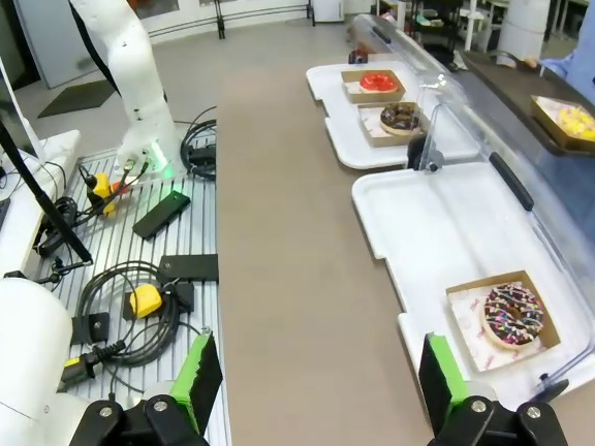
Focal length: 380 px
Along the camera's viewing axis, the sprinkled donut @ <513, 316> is 44 centimeters out.
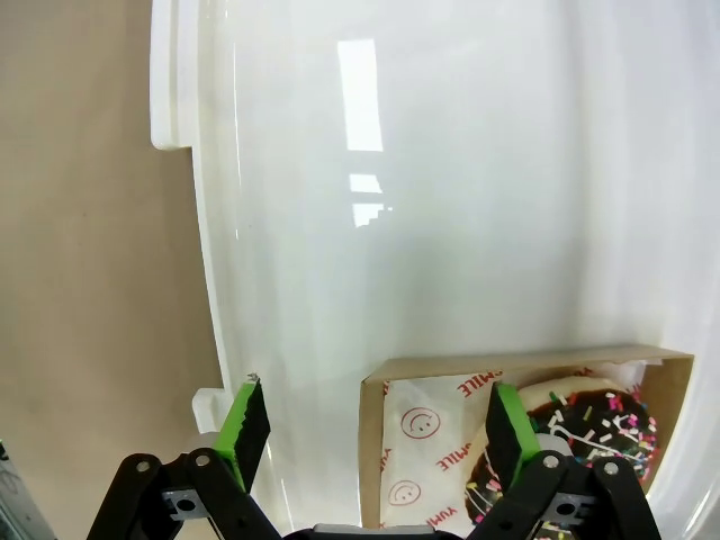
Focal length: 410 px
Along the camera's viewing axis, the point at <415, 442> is 18 centimeters out.
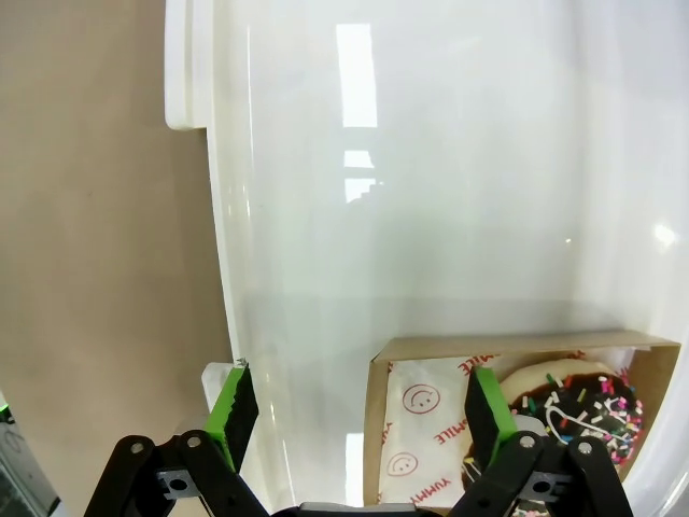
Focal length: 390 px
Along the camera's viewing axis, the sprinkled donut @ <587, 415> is 13 centimeters out.
